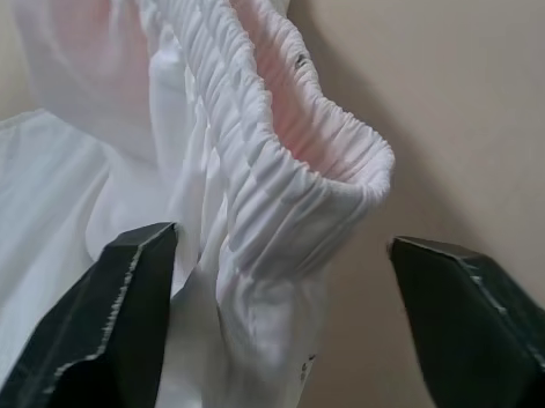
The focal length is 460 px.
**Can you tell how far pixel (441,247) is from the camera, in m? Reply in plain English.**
By my estimate, pixel (441,247) is 0.081 m from the camera.

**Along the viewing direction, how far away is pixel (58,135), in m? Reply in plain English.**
Pixel (58,135) lies at roughly 0.242 m from the camera.

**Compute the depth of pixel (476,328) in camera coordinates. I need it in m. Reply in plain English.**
The range from the camera to pixel (476,328) is 0.069 m.

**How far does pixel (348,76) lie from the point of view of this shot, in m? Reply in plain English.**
Pixel (348,76) lies at roughly 0.190 m from the camera.

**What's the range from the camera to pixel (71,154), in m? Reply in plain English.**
Looking through the camera, pixel (71,154) is about 0.228 m away.

